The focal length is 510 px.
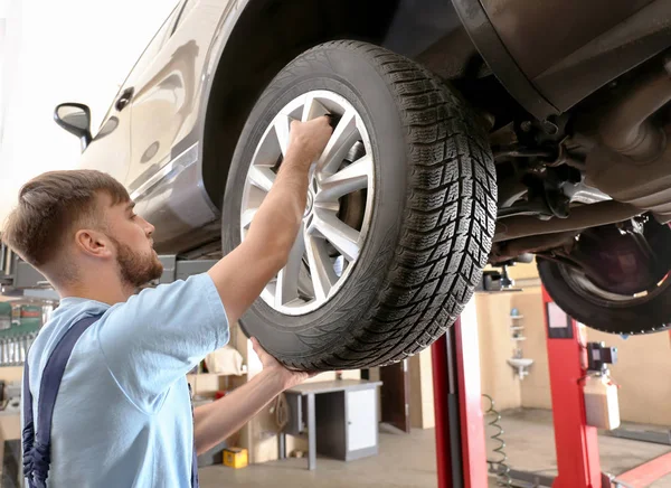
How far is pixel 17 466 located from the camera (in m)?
3.48

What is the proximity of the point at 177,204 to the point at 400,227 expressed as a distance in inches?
38.2

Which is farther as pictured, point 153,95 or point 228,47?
point 153,95

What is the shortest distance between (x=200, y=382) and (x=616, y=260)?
4.45m

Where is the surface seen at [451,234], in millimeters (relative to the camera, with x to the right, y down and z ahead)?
(195, -16, 861)

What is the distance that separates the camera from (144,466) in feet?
2.62

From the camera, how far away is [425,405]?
22.6 feet

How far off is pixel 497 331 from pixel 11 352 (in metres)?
6.15

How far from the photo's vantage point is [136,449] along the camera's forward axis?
79 centimetres

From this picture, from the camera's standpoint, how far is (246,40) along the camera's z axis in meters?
1.29

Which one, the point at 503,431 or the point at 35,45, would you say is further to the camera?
the point at 503,431

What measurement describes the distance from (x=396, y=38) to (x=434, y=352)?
2.13 m

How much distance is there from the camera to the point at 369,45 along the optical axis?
3.25ft

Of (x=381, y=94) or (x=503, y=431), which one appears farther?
(x=503, y=431)

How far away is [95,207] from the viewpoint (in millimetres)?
900

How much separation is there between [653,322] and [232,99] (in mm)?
2029

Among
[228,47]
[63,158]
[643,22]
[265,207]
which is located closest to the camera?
[643,22]

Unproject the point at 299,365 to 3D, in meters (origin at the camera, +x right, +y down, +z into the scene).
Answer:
(-0.07, 0.24, 1.03)

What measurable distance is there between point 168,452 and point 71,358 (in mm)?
243

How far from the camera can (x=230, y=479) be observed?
453 cm

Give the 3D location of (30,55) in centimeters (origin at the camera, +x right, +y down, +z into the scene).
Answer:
(-225, -139, 379)

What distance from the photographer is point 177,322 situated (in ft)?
2.26

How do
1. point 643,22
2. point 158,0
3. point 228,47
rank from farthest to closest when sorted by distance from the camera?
point 158,0 → point 228,47 → point 643,22
